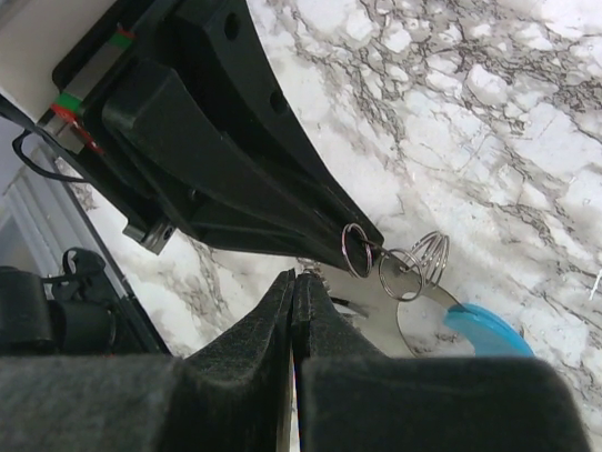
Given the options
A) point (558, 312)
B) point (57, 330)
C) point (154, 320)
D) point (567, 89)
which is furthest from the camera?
point (154, 320)

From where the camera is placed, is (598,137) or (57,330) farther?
(57,330)

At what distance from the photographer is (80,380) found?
3.4 cm

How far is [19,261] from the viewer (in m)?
0.58

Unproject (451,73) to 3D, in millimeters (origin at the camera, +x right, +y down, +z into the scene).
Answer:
(121, -123, 347)

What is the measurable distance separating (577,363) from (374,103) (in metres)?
0.25

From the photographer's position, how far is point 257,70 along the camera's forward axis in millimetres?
144

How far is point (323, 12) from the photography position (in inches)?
16.50

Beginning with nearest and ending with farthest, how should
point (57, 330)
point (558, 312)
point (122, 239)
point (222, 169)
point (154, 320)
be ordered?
point (222, 169), point (558, 312), point (57, 330), point (154, 320), point (122, 239)

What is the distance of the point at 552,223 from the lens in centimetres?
29.2

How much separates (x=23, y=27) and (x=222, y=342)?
8.7 cm

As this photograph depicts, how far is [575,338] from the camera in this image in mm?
273

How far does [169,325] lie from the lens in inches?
17.21

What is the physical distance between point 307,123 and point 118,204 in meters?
0.26

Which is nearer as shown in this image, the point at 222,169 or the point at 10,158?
the point at 222,169

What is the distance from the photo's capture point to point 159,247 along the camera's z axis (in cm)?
19.4

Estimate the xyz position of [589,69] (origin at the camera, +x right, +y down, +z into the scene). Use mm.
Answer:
(204, -111, 299)

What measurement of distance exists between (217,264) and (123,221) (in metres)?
0.15

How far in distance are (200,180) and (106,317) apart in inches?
14.70

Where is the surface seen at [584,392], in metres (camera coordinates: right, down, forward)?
(0.179, 0.105, 0.266)

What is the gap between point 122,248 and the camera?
1.608ft

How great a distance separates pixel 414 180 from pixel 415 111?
59 millimetres

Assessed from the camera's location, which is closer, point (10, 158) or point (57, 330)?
point (57, 330)
